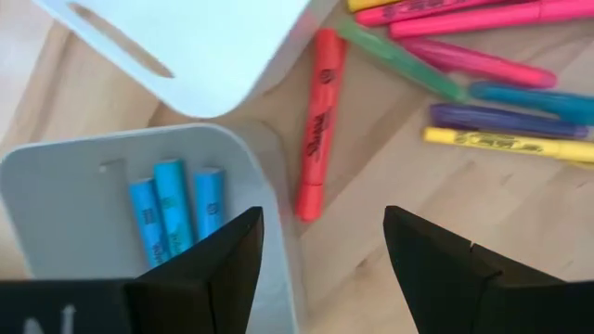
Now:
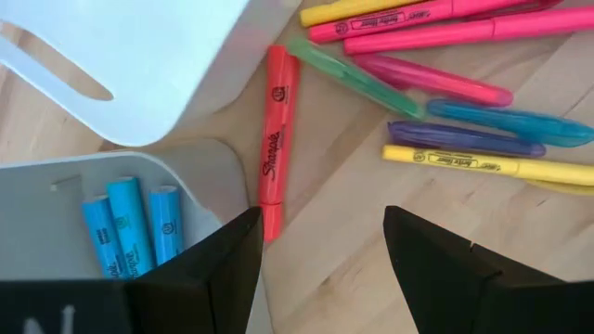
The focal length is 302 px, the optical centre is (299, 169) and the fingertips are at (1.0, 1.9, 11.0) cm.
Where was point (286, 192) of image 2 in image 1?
[327, 173]
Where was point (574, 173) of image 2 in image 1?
out of view
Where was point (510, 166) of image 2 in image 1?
[551, 147]
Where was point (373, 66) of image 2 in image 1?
[418, 49]
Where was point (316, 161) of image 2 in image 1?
[358, 143]
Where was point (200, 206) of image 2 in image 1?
[263, 177]
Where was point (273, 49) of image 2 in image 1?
[322, 33]
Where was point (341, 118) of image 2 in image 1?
[384, 100]
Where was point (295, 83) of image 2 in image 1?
[342, 65]
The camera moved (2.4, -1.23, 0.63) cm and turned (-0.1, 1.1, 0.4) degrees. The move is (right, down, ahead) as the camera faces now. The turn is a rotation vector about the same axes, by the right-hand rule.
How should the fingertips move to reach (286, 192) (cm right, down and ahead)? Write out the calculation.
In image 1: (327, 173)
Lens distortion: small
With the camera's turn undone = (327, 173) rotated by (0.1, -1.1, -0.4) degrees = (321, 172)
Shift in x = 321 - 286 = 35 px
Pixels from centre = 321 - 299 = 22 px
Depth = (focal length × move right - pixels from centre × move ahead) / shift = (302 × 2.4 - 22 × 0.63) / 35 = (724.8 - 13.86) / 35 = 710.94 / 35 = 20.3 cm
Right of the camera = (x - centre x) × depth / focal length = (286 - 299) × 20.3 / 302 = -0.9 cm
Down from the camera = (y - centre y) × depth / focal length = (192 - 169) × 20.3 / 302 = 1.5 cm
Offset = (right, down, depth) - fingertips = (-0.9, 1.5, 20.3) - (1.0, 1.9, 11.0) = (-1.9, -0.4, 9.3) cm
Between the fingers? no
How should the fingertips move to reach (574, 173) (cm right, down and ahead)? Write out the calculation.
In image 1: out of view, so can't triangulate
Estimated depth ≈ 16.5 cm
Right of the camera ≈ 15.3 cm
Down from the camera ≈ 0.2 cm
Offset = (right, down, depth) - fingertips = (15.3, 0.2, 16.5) - (1.0, 1.9, 11.0) = (14.3, -1.7, 5.5) cm
Between the fingers? no
